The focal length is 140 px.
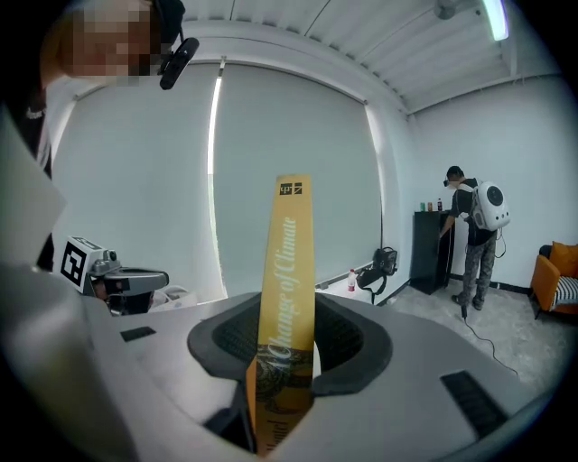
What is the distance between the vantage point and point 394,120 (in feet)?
4.11

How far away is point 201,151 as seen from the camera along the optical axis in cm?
74.7

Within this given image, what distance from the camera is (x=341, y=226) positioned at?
118.0 centimetres

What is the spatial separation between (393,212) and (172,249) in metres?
2.03

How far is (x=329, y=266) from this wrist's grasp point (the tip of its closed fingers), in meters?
1.13

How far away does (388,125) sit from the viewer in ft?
3.87

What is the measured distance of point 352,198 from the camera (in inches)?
48.10

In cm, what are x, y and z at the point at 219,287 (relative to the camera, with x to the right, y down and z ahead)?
(-52.2, 42.5, 87.8)

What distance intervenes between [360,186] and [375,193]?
262 mm

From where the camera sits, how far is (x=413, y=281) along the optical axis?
1.42 meters

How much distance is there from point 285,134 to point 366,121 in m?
1.21

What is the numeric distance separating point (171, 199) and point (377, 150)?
6.680 feet

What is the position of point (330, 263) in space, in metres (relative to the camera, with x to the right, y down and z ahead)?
(0.346, 0.310, 1.153)

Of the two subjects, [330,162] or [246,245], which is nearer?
[246,245]

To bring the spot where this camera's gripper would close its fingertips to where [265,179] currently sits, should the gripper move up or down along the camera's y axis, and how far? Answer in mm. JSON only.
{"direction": "up", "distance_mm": 388}

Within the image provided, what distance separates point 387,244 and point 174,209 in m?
2.03

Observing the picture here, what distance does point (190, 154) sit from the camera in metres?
0.72

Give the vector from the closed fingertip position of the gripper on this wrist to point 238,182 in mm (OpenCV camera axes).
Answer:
(-329, -346, 713)

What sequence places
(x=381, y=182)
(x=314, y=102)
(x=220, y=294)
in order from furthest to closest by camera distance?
(x=381, y=182) > (x=314, y=102) > (x=220, y=294)

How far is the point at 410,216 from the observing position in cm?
136.6

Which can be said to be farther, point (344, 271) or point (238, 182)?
point (344, 271)

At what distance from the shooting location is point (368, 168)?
1312 mm

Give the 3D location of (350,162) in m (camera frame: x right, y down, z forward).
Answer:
(0.579, -0.642, 1.203)

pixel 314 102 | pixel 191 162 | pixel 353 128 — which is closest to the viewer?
pixel 191 162

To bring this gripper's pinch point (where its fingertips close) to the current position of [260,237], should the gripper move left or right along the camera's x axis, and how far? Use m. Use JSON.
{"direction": "left", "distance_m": 0.198}

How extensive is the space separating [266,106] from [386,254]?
5.856 ft

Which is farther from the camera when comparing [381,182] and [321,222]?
[381,182]
